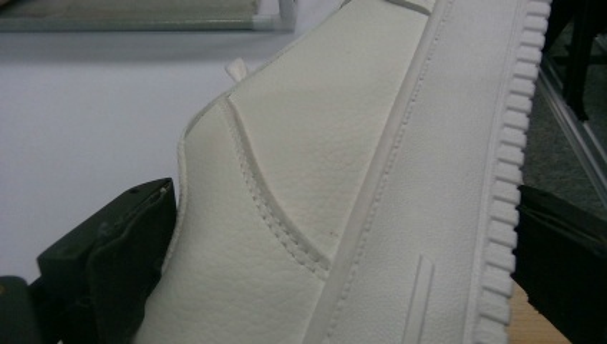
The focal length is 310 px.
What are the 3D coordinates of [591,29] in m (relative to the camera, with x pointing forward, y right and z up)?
(1.259, 1.177, 0.581)

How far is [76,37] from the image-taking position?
264 mm

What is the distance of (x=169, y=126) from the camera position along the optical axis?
20.5cm

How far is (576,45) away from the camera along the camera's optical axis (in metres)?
1.299

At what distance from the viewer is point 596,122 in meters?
1.249

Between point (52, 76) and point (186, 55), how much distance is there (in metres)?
0.105

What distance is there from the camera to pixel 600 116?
1.262 m

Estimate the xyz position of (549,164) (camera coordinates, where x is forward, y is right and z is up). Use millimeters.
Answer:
(1146, 918, 32)

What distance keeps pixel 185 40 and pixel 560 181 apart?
4.390 ft

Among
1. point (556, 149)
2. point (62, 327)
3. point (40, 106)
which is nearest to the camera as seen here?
point (62, 327)

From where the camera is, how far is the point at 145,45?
25.4 cm

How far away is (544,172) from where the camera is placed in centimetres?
112.6

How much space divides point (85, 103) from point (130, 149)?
2.47 inches

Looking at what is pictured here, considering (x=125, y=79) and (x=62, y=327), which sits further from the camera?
(x=125, y=79)

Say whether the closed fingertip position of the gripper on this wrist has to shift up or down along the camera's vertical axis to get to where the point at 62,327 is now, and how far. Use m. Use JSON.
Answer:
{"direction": "down", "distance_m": 0.020}

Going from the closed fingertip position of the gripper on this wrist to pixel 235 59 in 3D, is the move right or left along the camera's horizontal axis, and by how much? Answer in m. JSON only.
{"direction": "left", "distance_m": 0.060}

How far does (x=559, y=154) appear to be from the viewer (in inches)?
46.16

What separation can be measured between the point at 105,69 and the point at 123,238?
23.1 cm

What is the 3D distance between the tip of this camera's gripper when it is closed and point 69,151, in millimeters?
182

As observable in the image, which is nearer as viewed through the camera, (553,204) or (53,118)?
(553,204)

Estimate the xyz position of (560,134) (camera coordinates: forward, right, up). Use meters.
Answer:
(1.223, 1.026, 0.153)

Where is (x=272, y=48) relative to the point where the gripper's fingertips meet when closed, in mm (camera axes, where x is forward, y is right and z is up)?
(132, -32, 106)

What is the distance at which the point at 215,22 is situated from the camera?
0.842ft

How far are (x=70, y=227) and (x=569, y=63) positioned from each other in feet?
5.922

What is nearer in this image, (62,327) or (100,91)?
(62,327)

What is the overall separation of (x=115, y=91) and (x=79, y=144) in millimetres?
49

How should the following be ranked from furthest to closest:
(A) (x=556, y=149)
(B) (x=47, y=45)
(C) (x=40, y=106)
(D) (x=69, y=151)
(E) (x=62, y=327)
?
1. (A) (x=556, y=149)
2. (B) (x=47, y=45)
3. (C) (x=40, y=106)
4. (D) (x=69, y=151)
5. (E) (x=62, y=327)
